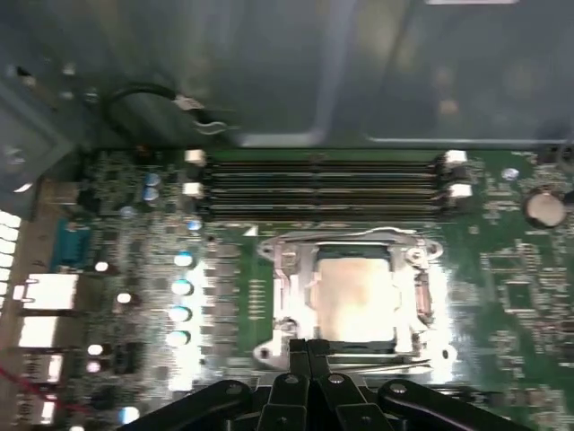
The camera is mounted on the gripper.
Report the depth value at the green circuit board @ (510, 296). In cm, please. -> 19.4
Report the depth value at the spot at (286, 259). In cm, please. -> 19.6
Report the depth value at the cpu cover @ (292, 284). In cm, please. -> 19.2
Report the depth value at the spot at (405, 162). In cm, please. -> 21.4
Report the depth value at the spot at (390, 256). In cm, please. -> 19.5
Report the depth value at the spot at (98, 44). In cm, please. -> 14.3
